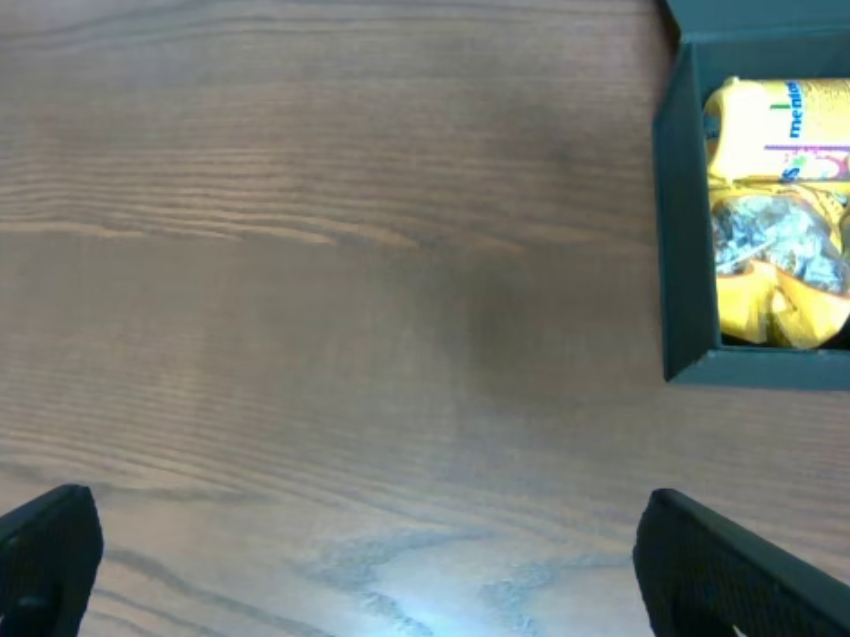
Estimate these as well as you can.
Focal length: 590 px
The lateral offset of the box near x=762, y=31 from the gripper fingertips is 217 mm to the right.
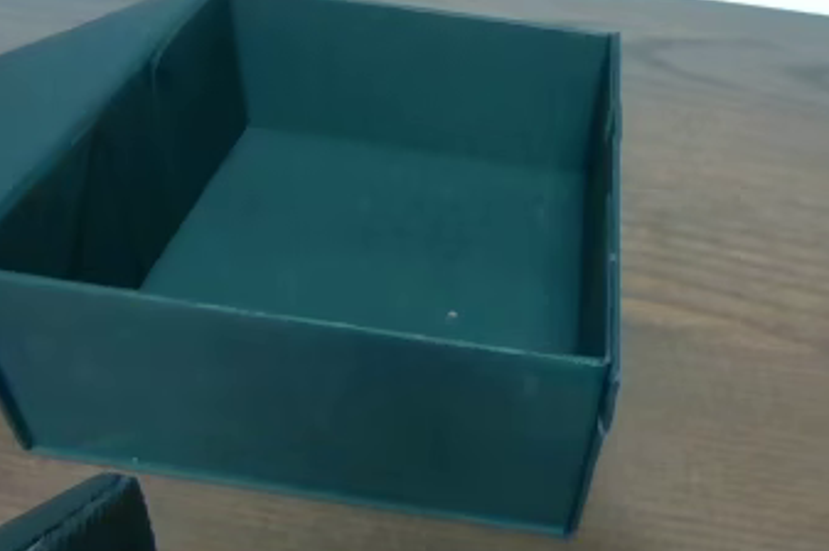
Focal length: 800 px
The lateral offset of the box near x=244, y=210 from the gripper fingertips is 118 mm to the left.
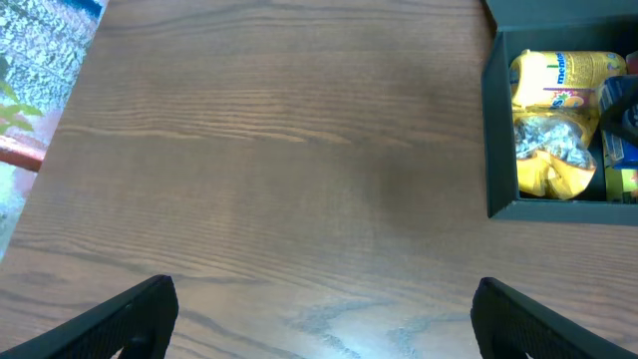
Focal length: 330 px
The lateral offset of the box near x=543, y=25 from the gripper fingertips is 220 mm to the right.
